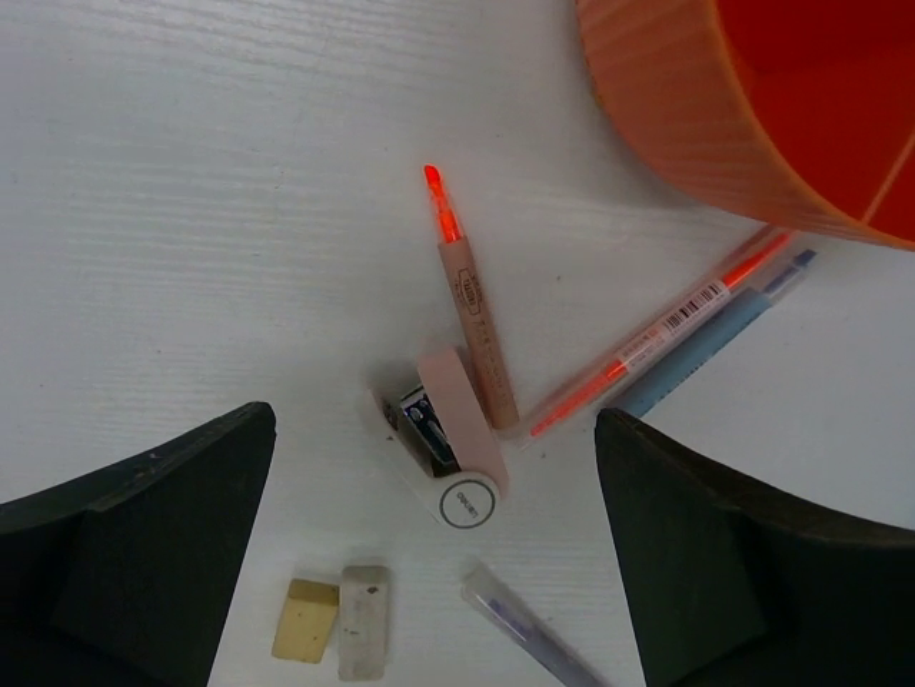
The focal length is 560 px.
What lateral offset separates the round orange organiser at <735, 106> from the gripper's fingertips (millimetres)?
59 millimetres right or so.
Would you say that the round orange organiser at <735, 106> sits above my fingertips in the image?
Yes.
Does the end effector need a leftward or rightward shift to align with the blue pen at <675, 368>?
Looks like right.
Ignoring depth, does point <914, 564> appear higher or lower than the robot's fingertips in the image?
In the image, point <914, 564> appears lower than the robot's fingertips.
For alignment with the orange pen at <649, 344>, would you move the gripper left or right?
Right, judging by the image.
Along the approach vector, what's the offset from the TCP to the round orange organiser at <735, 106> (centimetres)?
It's 2.0 centimetres.
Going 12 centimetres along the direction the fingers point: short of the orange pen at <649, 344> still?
no
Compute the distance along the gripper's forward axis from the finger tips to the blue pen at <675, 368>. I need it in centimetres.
5.4 centimetres forward.
